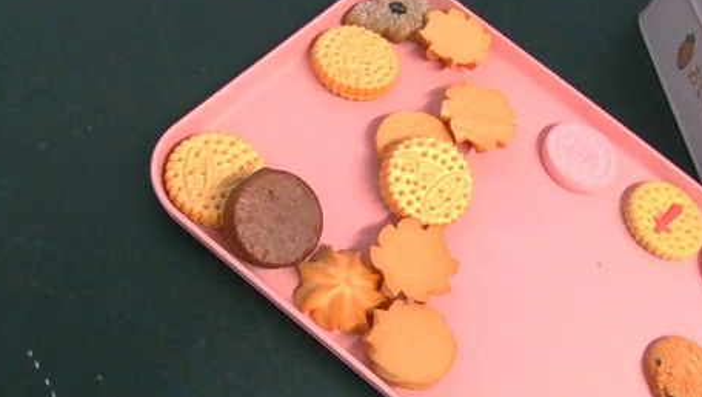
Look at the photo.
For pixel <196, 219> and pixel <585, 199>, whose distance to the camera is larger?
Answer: pixel <585, 199>
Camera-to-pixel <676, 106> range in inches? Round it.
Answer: 16 inches
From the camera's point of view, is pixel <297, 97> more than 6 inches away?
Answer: yes
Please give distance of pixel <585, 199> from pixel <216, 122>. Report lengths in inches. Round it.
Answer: 8 inches
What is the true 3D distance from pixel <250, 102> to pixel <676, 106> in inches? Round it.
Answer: 10 inches
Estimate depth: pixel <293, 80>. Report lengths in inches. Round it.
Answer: 14 inches
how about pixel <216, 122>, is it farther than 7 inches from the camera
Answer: yes
